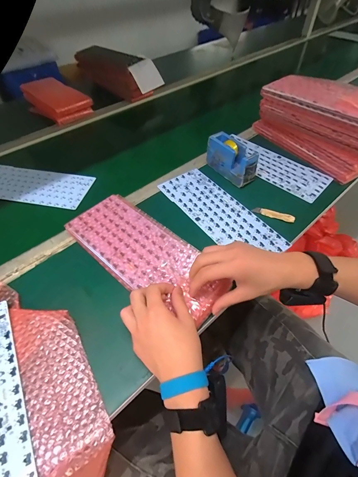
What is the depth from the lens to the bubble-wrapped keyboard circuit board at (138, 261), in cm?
46.7
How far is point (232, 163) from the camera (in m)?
0.591
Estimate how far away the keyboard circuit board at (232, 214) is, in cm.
55.9
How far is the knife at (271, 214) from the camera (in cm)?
55.1
